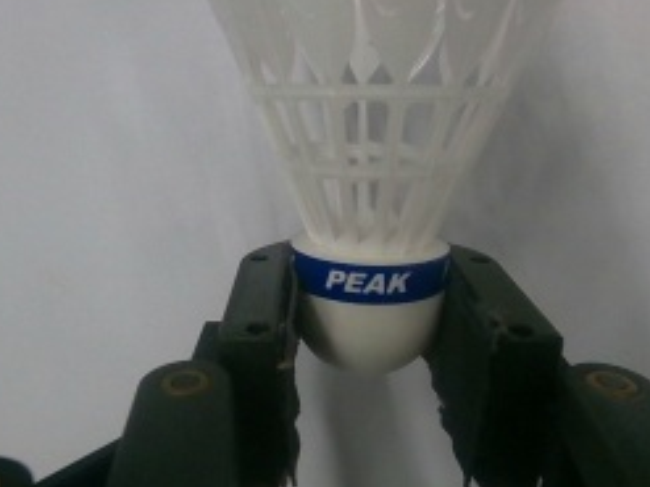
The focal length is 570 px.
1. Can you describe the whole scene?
Two dark gripper fingers reach in from the bottom of the view and close around the base of a white shuttlecock with a blue band. Its open, netted skirt spreads out toward the top of the picture. The background is plain and whitish grey, with soft shadows.
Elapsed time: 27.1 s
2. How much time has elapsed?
27.1 seconds
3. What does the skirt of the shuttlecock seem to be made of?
It seems to be made of translucent white plastic.
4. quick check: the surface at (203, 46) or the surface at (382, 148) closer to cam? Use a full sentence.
For the surface at (203, 46) versus the surface at (382, 148), closer to the camera is the surface at (382, 148).
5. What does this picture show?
A dark two-fingered gripper is holding a white shuttlecock by its rounded base against a pale background.
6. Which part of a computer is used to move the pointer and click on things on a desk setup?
A mouse is commonly used to move the pointer and click.
